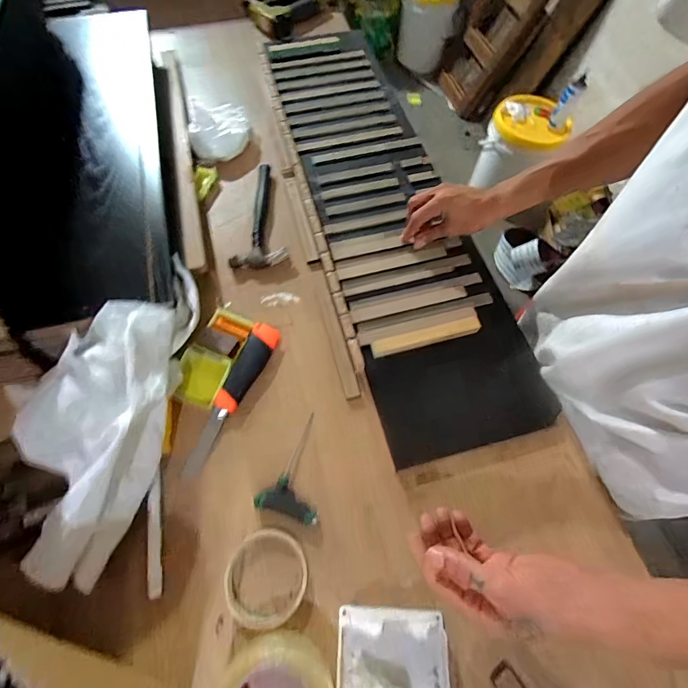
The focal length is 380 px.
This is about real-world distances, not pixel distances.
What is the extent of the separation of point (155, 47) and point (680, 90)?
985mm

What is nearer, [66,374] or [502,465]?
[66,374]

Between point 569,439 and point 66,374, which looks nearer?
point 66,374

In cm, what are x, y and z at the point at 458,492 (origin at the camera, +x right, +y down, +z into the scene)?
(13.8, 17.7, 46.8)

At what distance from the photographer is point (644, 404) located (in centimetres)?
32.1

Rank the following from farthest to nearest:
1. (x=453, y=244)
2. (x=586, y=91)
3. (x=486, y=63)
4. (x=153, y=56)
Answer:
1. (x=486, y=63)
2. (x=586, y=91)
3. (x=153, y=56)
4. (x=453, y=244)

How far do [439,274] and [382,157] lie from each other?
27.0 cm

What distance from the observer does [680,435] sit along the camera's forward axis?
296 millimetres

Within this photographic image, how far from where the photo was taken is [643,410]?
12.77 inches

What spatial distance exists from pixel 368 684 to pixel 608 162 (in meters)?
0.612

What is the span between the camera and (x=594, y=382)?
0.372m

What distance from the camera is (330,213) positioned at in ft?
2.061

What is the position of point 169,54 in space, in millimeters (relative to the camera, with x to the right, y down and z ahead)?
(-390, -645, 804)

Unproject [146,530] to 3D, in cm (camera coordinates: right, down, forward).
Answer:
(-22.2, 20.7, 42.4)

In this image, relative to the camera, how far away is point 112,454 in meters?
0.397

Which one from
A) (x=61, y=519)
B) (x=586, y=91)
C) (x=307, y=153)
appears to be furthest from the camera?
(x=586, y=91)

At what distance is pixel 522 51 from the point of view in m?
1.991

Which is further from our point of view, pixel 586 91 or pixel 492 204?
pixel 586 91

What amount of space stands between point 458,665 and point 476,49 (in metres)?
2.753

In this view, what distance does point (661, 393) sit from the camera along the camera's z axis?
29.9 centimetres

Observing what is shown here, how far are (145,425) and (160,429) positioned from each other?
21mm

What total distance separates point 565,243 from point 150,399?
67.31 inches

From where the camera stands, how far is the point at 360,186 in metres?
0.654
